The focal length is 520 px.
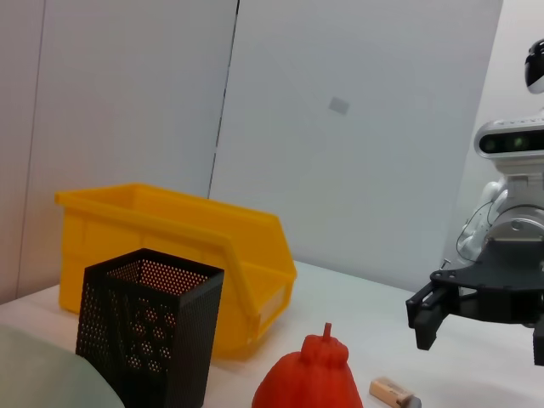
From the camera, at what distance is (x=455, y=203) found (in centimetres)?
78.9

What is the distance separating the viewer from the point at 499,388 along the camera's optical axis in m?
0.524

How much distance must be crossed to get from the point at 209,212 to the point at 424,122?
0.390m

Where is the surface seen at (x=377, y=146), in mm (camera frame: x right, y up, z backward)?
(174, 93, -811)

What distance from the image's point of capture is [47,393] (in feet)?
1.010

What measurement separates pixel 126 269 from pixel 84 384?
9.4 centimetres

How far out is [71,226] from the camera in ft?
1.620

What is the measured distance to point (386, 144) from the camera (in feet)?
2.646

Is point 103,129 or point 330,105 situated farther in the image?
point 330,105

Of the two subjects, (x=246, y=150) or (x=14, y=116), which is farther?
(x=246, y=150)

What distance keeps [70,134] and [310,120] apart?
39.5cm

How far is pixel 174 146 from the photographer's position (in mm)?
768

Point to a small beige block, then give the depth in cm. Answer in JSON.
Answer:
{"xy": [392, 393], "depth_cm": 44.9}

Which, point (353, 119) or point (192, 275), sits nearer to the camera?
point (192, 275)

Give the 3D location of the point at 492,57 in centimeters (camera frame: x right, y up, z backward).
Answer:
(97.2, 63.9, -224.8)

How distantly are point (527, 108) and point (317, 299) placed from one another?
76.45 inches

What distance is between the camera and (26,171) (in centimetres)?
52.3

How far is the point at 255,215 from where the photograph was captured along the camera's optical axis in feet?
1.865
